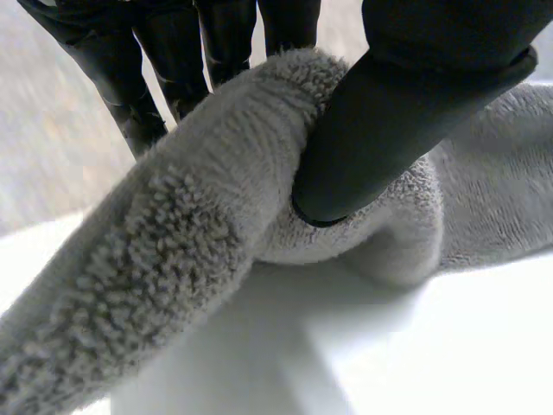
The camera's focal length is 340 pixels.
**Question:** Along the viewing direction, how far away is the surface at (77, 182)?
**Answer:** Roughly 60.6 cm.

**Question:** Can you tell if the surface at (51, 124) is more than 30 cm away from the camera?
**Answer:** Yep.

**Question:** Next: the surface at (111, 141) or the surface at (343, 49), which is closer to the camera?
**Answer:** The surface at (111, 141).

